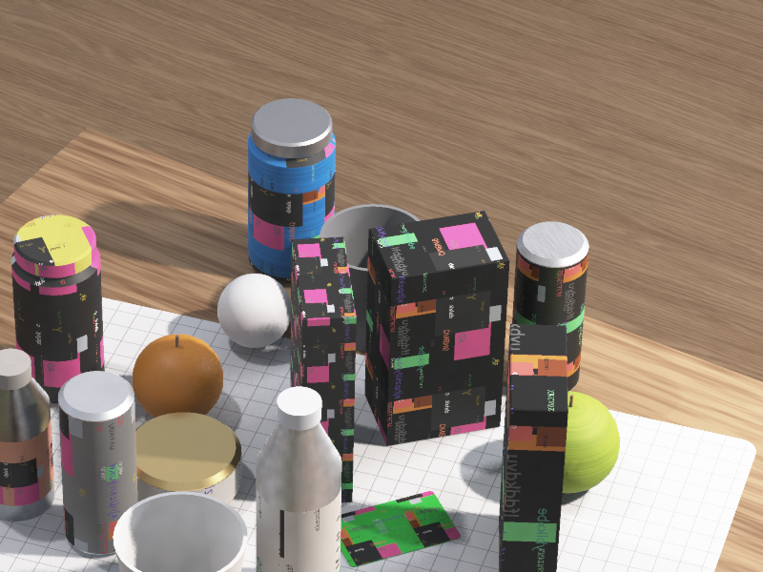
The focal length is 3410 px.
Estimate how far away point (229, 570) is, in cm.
230.3
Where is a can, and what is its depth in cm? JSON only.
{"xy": [96, 458], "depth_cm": 236.9}
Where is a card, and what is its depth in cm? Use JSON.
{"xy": [395, 528], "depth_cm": 246.0}
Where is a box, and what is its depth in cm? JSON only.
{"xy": [533, 448], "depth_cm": 230.7}
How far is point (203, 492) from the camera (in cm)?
244.7
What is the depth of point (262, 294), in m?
2.581
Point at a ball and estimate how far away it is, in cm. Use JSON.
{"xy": [254, 310], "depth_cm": 257.7}
